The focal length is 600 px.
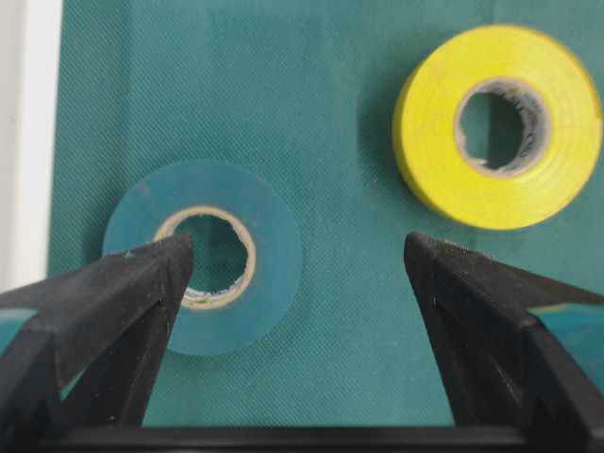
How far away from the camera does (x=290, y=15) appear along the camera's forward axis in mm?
232

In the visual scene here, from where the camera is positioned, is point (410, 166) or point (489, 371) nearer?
point (489, 371)

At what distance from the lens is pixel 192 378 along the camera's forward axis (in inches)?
9.22

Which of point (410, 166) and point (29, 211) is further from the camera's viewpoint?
point (410, 166)

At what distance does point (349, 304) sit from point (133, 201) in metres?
0.092

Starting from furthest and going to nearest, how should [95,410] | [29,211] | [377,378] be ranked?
[377,378] → [29,211] → [95,410]

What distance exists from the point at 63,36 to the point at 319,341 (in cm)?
15.3

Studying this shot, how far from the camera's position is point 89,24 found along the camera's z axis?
228 millimetres

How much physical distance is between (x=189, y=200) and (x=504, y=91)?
5.02 inches

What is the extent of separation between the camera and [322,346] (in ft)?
0.776

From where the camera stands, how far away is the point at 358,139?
235 millimetres

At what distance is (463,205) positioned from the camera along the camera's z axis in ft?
0.719

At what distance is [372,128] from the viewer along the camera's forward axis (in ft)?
0.771

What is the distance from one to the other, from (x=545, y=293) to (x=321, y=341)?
13.6 cm

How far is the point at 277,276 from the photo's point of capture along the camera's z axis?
22.4 cm

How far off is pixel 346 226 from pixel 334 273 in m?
0.019

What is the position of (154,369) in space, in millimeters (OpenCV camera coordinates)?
(-32, 34, 138)

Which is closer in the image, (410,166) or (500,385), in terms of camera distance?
(500,385)

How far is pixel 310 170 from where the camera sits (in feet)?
0.768

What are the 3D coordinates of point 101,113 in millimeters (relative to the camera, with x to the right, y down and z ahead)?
(-73, -41, 229)

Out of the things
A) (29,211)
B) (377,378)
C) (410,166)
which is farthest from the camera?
(377,378)

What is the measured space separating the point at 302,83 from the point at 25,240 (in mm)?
115

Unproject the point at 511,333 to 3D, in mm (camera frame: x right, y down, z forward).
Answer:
(37, 19, 101)
